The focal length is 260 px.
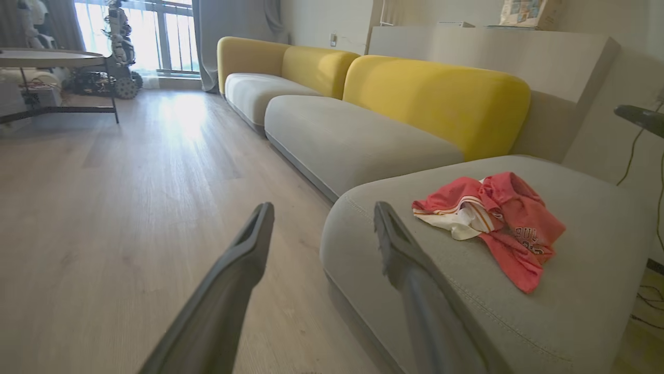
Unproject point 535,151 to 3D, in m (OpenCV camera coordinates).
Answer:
(0.983, -0.135, 1.193)

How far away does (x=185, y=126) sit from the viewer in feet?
6.31

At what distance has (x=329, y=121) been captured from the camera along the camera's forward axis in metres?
1.19

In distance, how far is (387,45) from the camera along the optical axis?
6.263 ft

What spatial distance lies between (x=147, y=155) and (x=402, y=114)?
4.754 feet

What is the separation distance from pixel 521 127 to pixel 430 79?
500mm

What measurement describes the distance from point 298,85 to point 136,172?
1.32 m

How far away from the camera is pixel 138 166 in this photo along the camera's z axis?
1284 mm

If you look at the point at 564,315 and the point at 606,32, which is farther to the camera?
the point at 606,32

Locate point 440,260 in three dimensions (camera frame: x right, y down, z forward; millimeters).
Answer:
(188, 138, 432)

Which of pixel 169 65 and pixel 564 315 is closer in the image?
pixel 564 315

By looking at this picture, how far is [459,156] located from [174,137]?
1.73 m

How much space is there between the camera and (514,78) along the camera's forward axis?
3.512 feet

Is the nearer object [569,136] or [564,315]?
[564,315]

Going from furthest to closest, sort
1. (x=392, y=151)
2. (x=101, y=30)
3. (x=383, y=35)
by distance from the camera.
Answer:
1. (x=101, y=30)
2. (x=383, y=35)
3. (x=392, y=151)

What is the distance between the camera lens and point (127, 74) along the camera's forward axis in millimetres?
2501

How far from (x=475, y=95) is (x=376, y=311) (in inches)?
39.91

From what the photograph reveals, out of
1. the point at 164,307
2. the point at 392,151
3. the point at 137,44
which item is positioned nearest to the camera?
the point at 164,307

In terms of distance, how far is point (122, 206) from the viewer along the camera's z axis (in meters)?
0.98

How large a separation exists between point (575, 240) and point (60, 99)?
3204mm

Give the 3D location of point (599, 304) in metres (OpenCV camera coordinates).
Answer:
(0.421, 0.195, 0.371)

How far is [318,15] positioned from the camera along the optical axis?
2.65 metres

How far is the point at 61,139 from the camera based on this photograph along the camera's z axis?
146.5 centimetres
